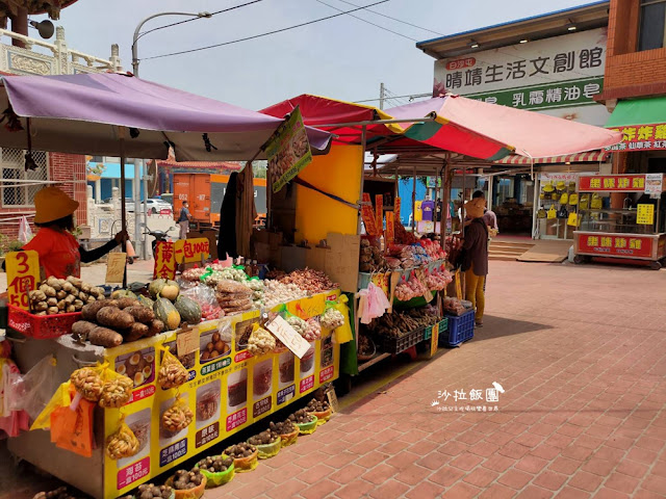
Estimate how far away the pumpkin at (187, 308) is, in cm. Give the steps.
Edges: (187, 296), (188, 324)
Real size ≈ 19.2 cm
Apparent size = √((188 - 187)² + (324 - 296)²) = 28 px
Focal length ≈ 500 px
Distance = focal length × real size / apparent size = 500 × 19.2 / 28 = 342.9 cm
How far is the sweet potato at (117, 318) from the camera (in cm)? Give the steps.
Edges: (96, 312), (134, 322)
Real size ≈ 23.2 cm
Apparent size = √((134 - 96)² + (322 - 312)²) = 39 px
Distance = focal length × real size / apparent size = 500 × 23.2 / 39 = 297.4 cm
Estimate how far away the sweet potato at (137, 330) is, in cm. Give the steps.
Edges: (144, 324), (127, 342)
Real size ≈ 15.0 cm
Apparent size = √((144 - 127)² + (342 - 324)²) = 25 px
Distance = focal length × real size / apparent size = 500 × 15.0 / 25 = 300.0 cm
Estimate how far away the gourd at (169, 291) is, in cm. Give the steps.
Edges: (174, 281), (167, 299)
Real size ≈ 13.8 cm
Apparent size = √((174 - 167)² + (299 - 281)²) = 19 px
Distance = focal length × real size / apparent size = 500 × 13.8 / 19 = 363.2 cm
